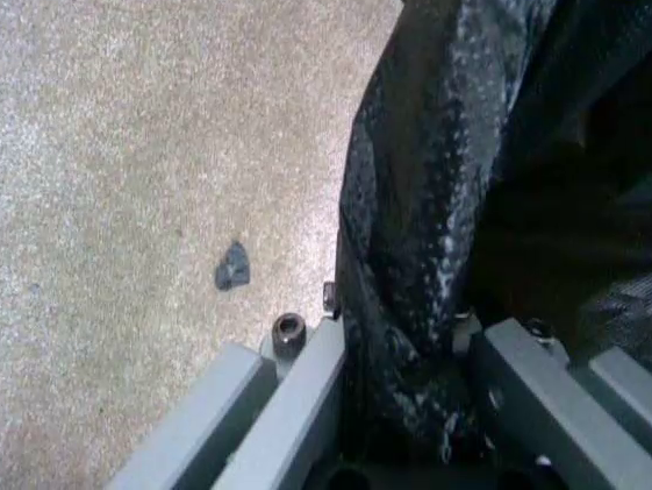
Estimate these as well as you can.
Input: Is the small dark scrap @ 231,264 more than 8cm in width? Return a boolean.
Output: False
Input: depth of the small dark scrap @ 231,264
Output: 44.1cm.
